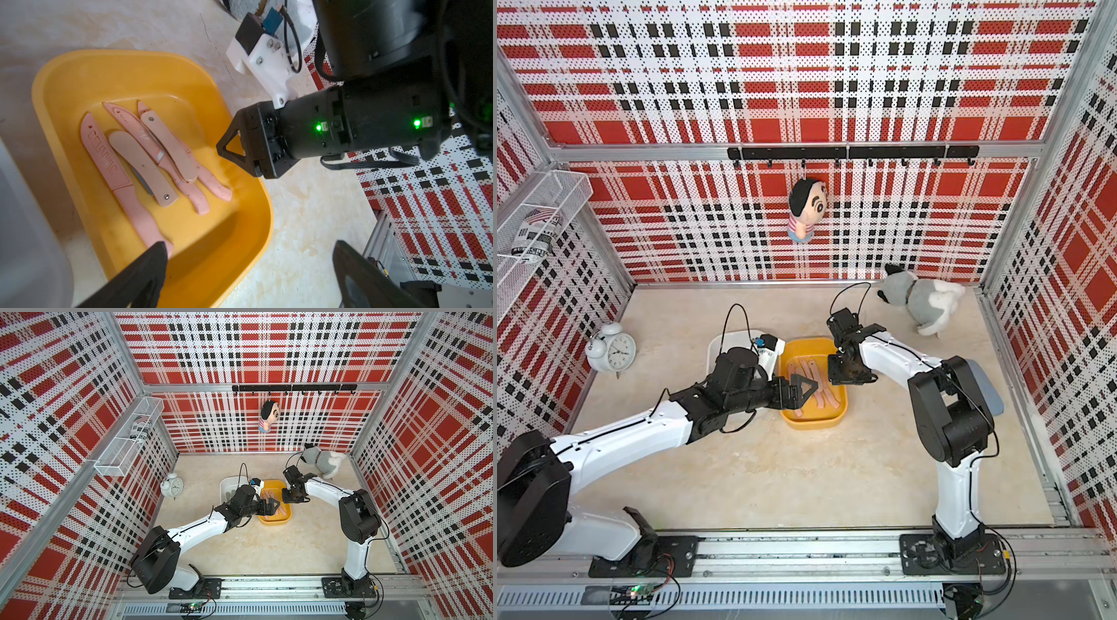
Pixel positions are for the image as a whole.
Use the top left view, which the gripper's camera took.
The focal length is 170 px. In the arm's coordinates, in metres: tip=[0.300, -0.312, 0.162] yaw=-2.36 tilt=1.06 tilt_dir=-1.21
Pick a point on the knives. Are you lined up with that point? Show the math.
Knives: pixel (149, 160)
Where the gripper would land, going straight down: (175, 246)
Offset right in the picture ≈ -0.048 m
Offset up in the picture ≈ 0.087 m
Picture right, in the arm's axes = (cos(yaw), sin(yaw)) = (cos(-2.36), sin(-2.36)) = (-0.710, -0.704)
Picture up, in the arm's axes = (-sin(yaw), cos(yaw)) = (0.704, -0.710)
Move = offset right × picture right + offset up × picture up = -0.048 × (-0.710, -0.704) + 0.087 × (0.704, -0.710) = (0.095, -0.028) m
New position = tip + move = (0.300, -0.312) + (0.095, -0.028) = (0.395, -0.340) m
Length of the move = √(0.095² + (-0.028)²) = 0.099 m
Lined up (within 0.02 m)? 0.099 ≥ 0.02, so no
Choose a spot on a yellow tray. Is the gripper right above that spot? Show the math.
Yellow tray: pixel (133, 55)
Where the gripper would land, going straight down: (175, 246)
Offset right in the picture ≈ -0.090 m
Offset up in the picture ≈ 0.171 m
Picture right, in the arm's axes = (cos(yaw), sin(yaw)) = (cos(-2.36), sin(-2.36)) = (-0.710, -0.704)
Picture up, in the arm's axes = (-sin(yaw), cos(yaw)) = (0.704, -0.710)
Move = offset right × picture right + offset up × picture up = -0.090 × (-0.710, -0.704) + 0.171 × (0.704, -0.710) = (0.184, -0.058) m
New position = tip + move = (0.300, -0.312) + (0.184, -0.058) = (0.484, -0.370) m
Length of the move = √(0.184² + (-0.058)²) = 0.193 m
Lined up (within 0.02 m)? 0.193 ≥ 0.02, so no
